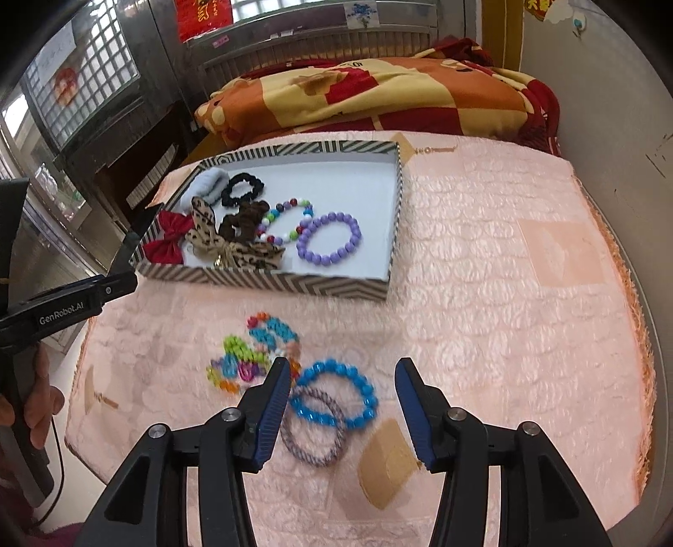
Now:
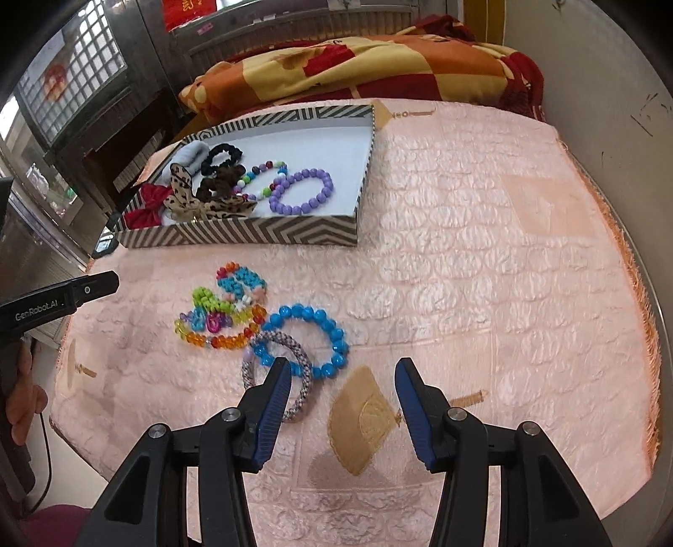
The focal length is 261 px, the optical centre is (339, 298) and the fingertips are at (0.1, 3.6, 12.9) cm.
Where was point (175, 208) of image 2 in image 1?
[198, 245]
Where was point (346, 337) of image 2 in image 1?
[376, 392]
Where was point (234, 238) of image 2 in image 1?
[263, 285]
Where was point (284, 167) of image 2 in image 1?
[310, 207]
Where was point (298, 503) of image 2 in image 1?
[329, 533]
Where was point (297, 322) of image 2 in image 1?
[330, 377]
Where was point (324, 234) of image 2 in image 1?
[356, 291]
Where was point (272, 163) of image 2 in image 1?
[297, 200]
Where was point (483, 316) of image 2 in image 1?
[497, 371]
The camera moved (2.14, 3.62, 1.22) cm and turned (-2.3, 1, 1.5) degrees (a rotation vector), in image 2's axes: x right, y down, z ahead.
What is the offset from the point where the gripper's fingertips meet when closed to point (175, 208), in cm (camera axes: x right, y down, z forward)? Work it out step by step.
Match in image 1: (198, 245)
Lens distortion: too large to triangulate
Depth ≈ 24.1 cm
Right of the camera ≈ -18.6 cm
Down from the camera ≈ -10.2 cm
Offset = (right, down, depth) - fingertips = (-18.6, -10.2, 24.1) - (0.1, 3.6, 12.9) = (-18.7, -13.8, 11.2) cm
Would the fingertips close on that exact spot? no
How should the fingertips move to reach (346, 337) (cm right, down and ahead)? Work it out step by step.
Match in image 1: (376, 392)
Lens distortion: too large to triangulate
Depth ≈ 18.0 cm
Right of the camera = (x - centre x) · depth / focal length = (346 - 339) · 18.0 / 261 = 0.5 cm
Down from the camera = (y - centre y) · depth / focal length = (337 - 298) · 18.0 / 261 = 2.7 cm
Offset = (right, down, depth) - fingertips = (0.5, 2.7, 18.0) - (0.1, 3.6, 12.9) = (0.4, -0.9, 5.1) cm
Would the fingertips close on that exact spot? no
